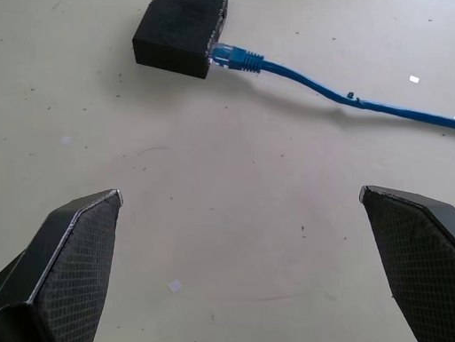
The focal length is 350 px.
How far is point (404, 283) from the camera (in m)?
0.081
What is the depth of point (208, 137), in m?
0.199
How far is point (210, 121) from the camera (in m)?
0.204
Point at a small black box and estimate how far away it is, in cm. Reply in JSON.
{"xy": [183, 21], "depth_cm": 20.7}
